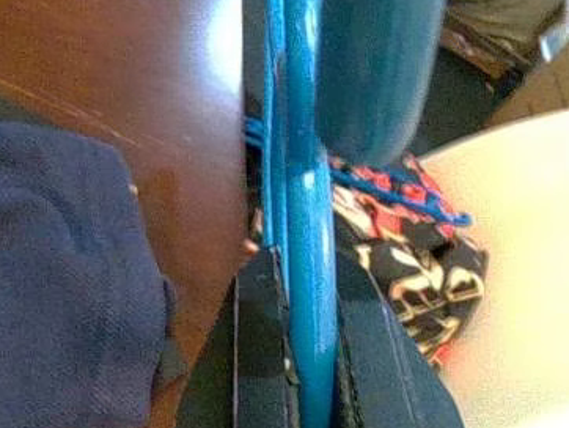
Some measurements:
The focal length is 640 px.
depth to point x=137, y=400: 19.3 centimetres
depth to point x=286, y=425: 7.0 centimetres
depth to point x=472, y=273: 50.0 centimetres
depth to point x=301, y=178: 8.0 centimetres
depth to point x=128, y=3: 31.8 centimetres
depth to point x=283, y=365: 7.6 centimetres
